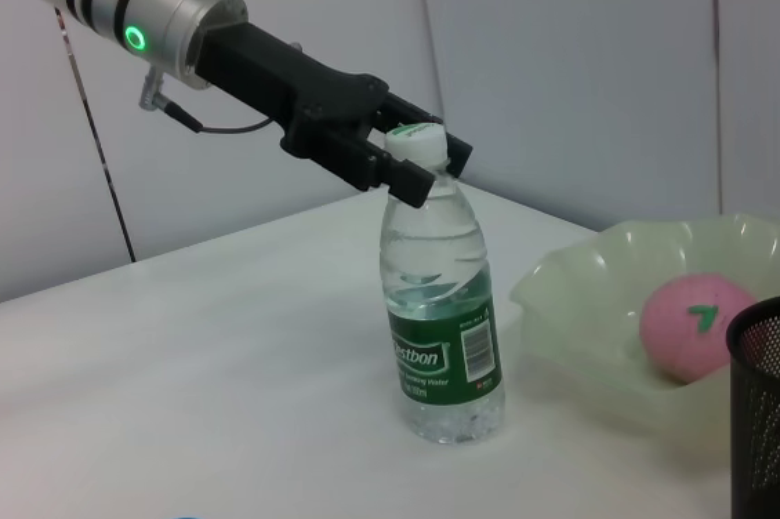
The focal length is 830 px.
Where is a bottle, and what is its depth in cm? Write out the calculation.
Location: (435, 267)
Opposite edges: (415, 124), (458, 442)
Apparent span = sqrt((458 - 415)**2 + (442 - 124)**2) = 321 px
Physical span ~ 18.0 cm
Distance from the camera = focal length * physical span / apparent span = 830 * 18.0 / 321 = 46.5 cm
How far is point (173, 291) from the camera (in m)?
0.771
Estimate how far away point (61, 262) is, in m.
0.855
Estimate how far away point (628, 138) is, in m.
0.683
